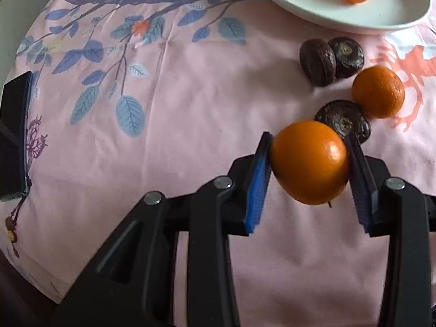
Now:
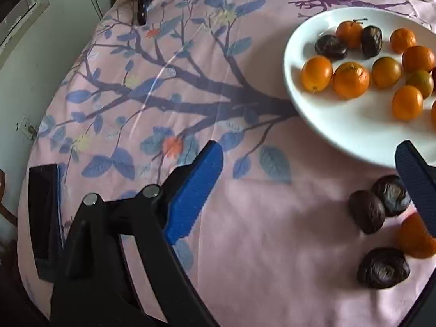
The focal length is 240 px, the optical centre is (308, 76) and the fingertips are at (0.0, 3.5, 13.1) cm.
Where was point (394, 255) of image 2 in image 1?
[351, 107]
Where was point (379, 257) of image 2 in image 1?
[334, 107]
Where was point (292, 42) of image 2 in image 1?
out of view
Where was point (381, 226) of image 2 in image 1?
[333, 78]
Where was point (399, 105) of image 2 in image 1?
out of view
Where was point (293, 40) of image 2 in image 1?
out of view
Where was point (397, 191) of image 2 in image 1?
[349, 50]
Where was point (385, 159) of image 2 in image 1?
[336, 20]
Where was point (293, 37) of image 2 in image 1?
out of view
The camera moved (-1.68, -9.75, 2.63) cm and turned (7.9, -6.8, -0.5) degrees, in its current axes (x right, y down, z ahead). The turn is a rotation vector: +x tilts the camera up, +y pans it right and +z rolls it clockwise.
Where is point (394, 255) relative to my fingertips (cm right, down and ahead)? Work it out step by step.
In image 1: (351, 107)
Lens distortion: too large to triangulate
Depth by eye ~ 14.6 cm
Right of the camera ~ 7.1 cm
Down from the camera ~ 14.6 cm
From the fingertips = (right, down, depth) - fingertips = (7.1, 14.6, 14.6) - (0.0, 3.5, 13.1) = (7.1, 11.1, 1.5) cm
Between the fingers? no
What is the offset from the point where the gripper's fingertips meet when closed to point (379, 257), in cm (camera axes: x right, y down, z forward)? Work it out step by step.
In image 1: (334, 107)
Lens distortion: too large to triangulate
Depth by eye ~ 14.5 cm
Right of the camera ~ 5.7 cm
Down from the camera ~ 14.5 cm
From the fingertips = (right, down, depth) - fingertips = (5.7, 14.5, 14.5) - (0.0, 3.5, 13.1) = (5.7, 11.0, 1.4) cm
Between the fingers? no
